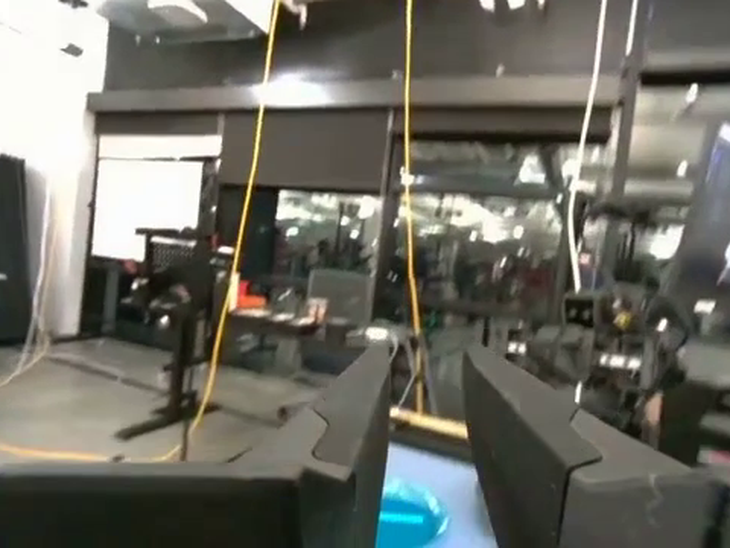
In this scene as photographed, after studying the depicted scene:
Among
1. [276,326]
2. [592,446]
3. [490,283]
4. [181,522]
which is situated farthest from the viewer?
[490,283]

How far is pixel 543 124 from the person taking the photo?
10.058 feet

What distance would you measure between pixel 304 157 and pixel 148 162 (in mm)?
1379

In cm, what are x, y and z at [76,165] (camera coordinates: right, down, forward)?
(-249.6, -94.3, 431.4)

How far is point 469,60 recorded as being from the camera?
3.224 m

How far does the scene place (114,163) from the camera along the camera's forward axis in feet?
13.864

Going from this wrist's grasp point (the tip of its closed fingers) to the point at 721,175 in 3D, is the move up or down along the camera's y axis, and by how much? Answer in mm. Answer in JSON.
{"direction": "up", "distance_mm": 216}

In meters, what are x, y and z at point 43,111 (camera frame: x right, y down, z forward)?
(-2.649, -1.335, 4.106)

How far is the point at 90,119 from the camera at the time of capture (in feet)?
14.450

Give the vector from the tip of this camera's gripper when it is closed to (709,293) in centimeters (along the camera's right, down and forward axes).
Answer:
(70.6, 1.9, 88.9)

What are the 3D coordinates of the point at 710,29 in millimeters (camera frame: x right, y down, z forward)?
(1871, -1321, 2593)

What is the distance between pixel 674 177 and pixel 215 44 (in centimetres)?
349.6

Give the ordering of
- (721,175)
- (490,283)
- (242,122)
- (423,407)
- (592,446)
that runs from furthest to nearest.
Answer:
(242,122), (490,283), (423,407), (721,175), (592,446)

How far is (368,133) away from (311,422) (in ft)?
11.960

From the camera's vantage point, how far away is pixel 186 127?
4.048 m

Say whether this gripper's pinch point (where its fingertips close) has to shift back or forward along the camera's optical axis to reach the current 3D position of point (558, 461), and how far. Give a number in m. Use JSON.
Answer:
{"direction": "back", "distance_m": 0.049}

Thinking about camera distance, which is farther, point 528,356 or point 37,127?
point 37,127

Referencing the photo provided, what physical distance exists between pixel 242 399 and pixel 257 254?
1151 millimetres

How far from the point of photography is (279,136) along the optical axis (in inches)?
149.88

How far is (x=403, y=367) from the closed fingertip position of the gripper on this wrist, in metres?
2.328

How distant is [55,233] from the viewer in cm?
420.6

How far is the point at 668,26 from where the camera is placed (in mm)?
2672

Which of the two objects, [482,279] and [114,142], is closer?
[482,279]

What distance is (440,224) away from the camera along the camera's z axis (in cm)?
359.7

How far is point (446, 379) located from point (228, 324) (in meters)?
1.783

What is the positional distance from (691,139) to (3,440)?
4.070 meters
